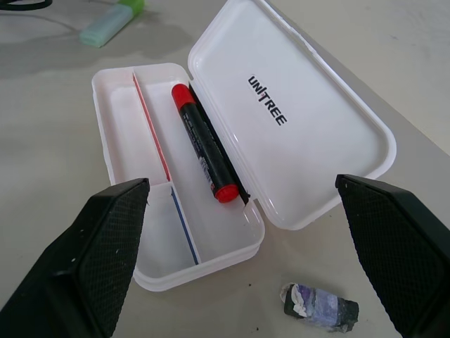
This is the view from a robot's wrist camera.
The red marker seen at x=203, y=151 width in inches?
0.6 inches.
